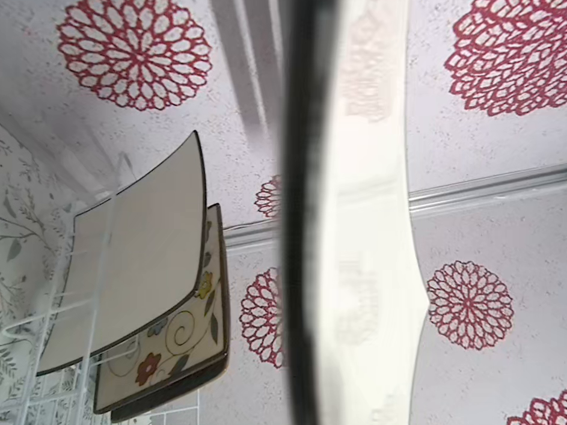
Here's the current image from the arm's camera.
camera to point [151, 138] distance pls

~622 mm

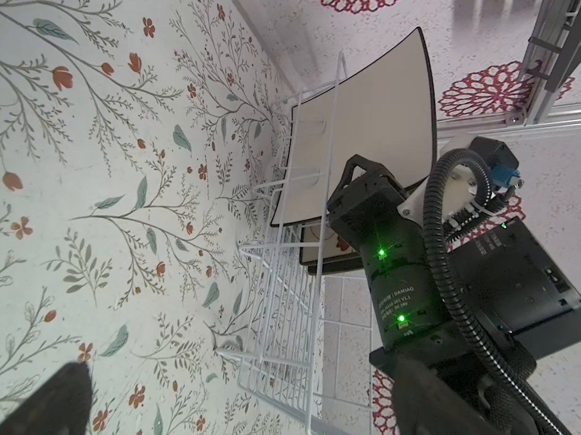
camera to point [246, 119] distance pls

~467 mm

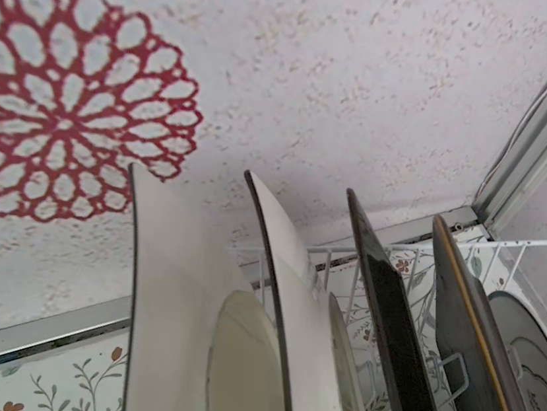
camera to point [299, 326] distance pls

~180 mm

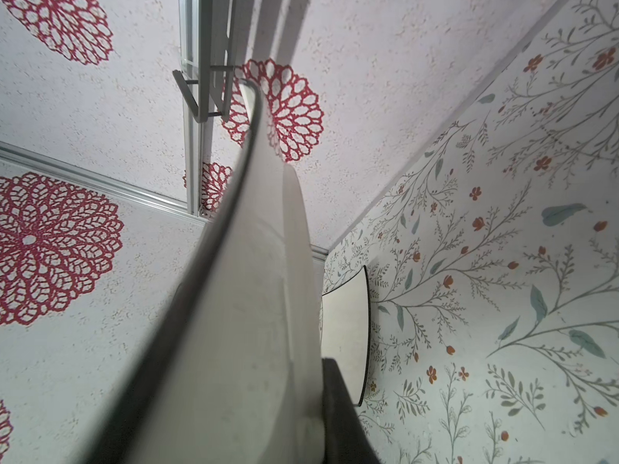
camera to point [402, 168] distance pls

~544 mm

